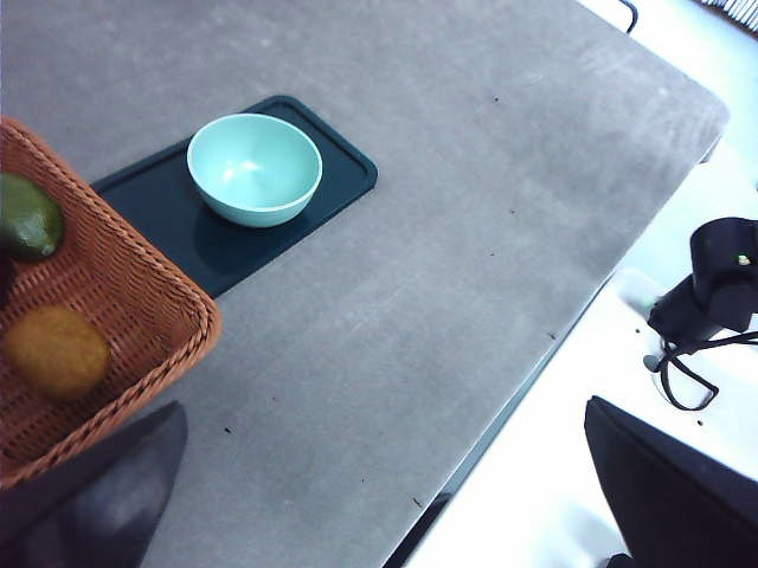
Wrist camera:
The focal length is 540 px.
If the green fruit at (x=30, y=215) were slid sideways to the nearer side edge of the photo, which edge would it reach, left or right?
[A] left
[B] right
[A] left
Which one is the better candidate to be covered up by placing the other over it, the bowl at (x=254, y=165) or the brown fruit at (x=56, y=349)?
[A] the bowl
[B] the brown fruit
[B] the brown fruit
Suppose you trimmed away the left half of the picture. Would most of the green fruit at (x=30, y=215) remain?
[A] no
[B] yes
[A] no
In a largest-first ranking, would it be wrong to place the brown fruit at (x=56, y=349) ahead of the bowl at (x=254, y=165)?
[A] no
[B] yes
[B] yes
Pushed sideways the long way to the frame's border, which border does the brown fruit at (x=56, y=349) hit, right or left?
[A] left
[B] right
[B] right
